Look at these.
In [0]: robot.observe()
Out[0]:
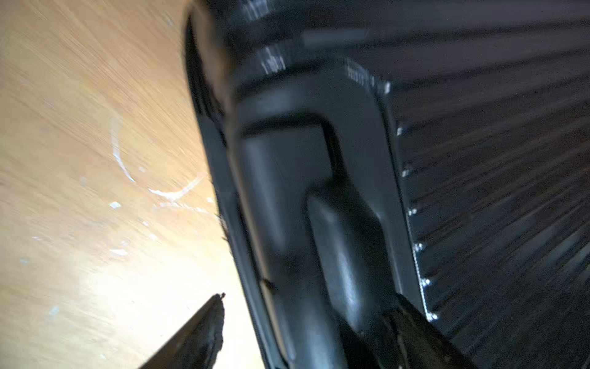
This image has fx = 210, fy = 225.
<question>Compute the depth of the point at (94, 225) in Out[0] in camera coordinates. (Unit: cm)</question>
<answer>20.5 centimetres</answer>
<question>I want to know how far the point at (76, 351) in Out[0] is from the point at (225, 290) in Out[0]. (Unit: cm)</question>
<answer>14.3 centimetres</answer>
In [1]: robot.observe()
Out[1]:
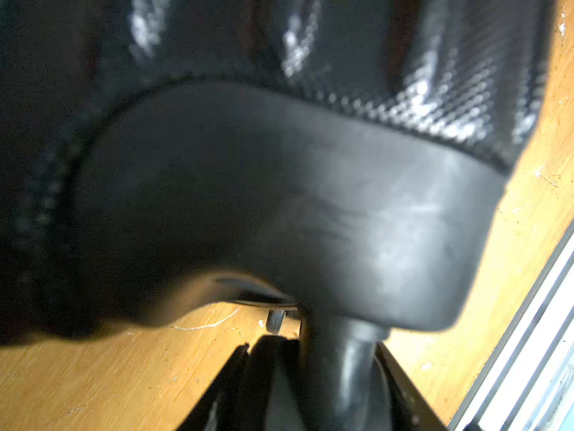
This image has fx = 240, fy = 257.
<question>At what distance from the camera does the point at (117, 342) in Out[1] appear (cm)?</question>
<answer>24.6 centimetres</answer>
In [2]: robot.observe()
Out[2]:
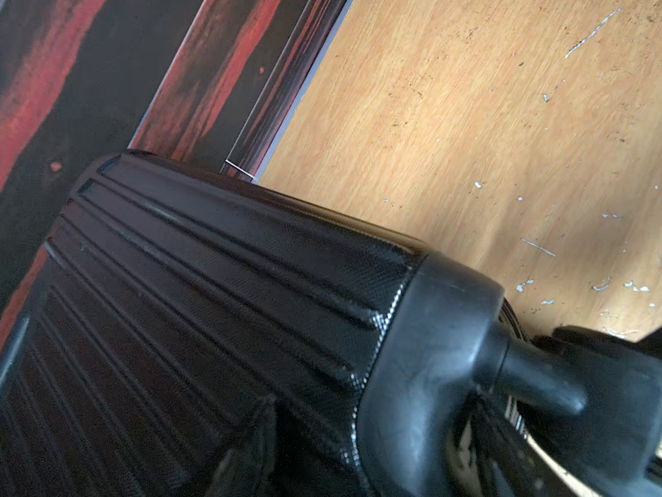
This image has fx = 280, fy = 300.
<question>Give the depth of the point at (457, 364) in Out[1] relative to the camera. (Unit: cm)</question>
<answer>24.7 centimetres</answer>
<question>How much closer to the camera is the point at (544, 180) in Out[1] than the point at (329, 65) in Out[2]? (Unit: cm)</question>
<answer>15.9 centimetres</answer>
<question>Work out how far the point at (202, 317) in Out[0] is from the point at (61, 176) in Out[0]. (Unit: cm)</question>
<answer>22.6 centimetres</answer>
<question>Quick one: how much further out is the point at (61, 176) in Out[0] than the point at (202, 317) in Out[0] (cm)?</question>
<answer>11.7 centimetres</answer>
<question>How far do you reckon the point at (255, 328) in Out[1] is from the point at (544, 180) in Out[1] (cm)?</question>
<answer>35.3 centimetres</answer>
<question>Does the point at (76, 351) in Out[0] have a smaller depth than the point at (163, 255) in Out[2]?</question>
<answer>no</answer>
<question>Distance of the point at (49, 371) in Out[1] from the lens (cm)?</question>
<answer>24.5 centimetres</answer>
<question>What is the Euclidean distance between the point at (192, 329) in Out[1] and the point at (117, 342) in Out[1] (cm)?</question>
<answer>7.3 centimetres</answer>
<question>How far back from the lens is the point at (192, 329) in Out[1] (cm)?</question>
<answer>24.6 centimetres</answer>
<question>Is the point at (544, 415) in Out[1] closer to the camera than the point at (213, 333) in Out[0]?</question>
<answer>no</answer>
